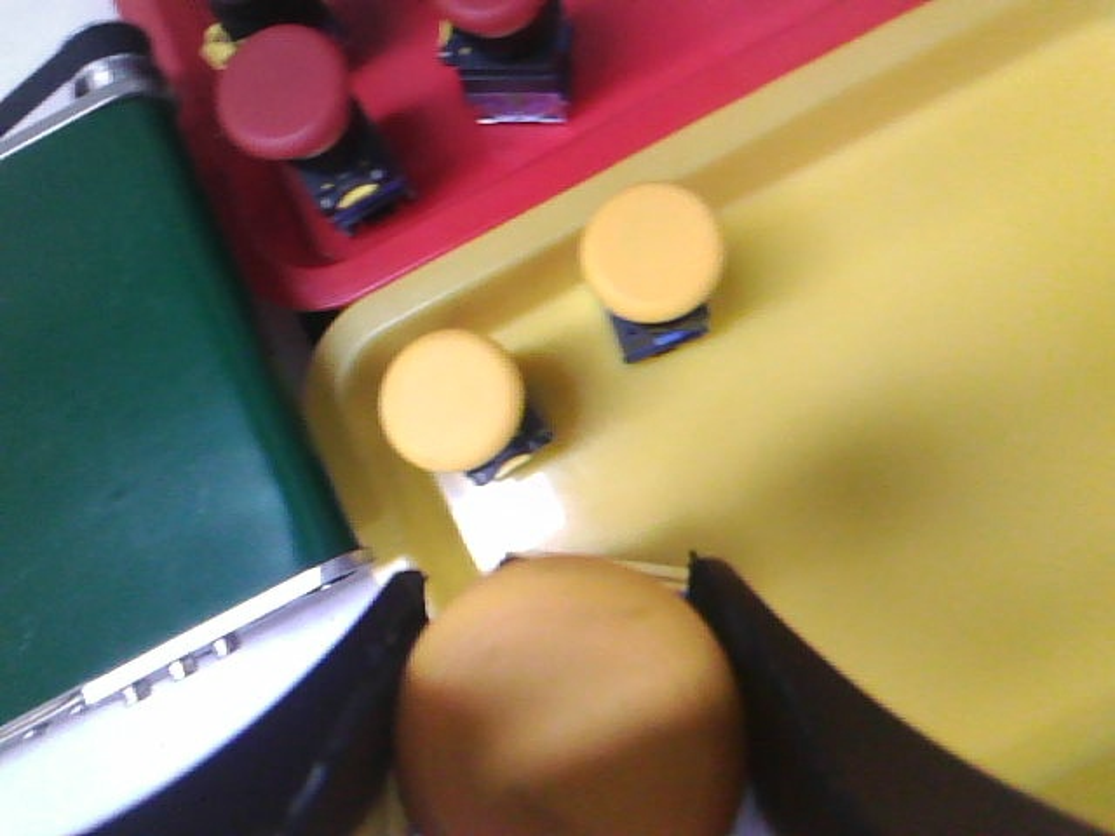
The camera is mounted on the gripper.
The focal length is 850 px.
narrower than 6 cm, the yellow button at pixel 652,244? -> Yes
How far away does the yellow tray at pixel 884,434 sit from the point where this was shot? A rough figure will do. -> 28 cm
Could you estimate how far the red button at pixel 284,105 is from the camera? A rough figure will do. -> 24 cm
